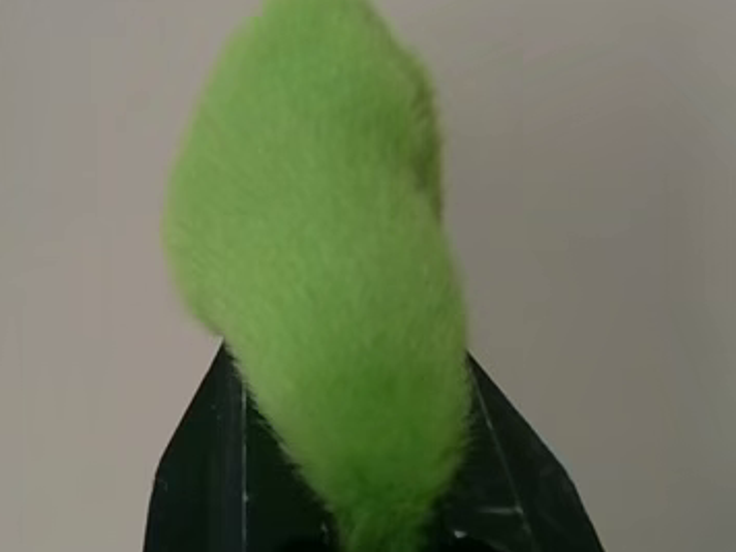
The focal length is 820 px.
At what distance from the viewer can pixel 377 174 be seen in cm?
7.0

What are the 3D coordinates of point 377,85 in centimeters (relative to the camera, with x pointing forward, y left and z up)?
(7.7, -0.1, 1.8)

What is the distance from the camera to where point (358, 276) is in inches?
2.55

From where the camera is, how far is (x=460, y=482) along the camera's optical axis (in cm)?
6.5

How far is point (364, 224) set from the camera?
66mm

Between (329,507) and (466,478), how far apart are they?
0.036 ft

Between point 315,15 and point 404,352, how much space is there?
0.037 m

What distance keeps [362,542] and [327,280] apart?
0.020 m

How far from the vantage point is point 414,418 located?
6.4 centimetres

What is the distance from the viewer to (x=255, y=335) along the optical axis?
0.066 metres

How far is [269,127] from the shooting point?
0.072 metres

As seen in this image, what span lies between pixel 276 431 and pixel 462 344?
17 mm

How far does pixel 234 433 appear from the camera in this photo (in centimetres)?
6.5

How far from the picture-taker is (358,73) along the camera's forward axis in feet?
0.250

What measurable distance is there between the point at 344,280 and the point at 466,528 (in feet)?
0.068

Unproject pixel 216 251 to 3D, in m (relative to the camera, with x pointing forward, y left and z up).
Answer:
(0.069, 0.013, 0.002)

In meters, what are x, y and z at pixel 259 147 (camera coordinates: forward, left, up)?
(0.071, 0.010, 0.011)
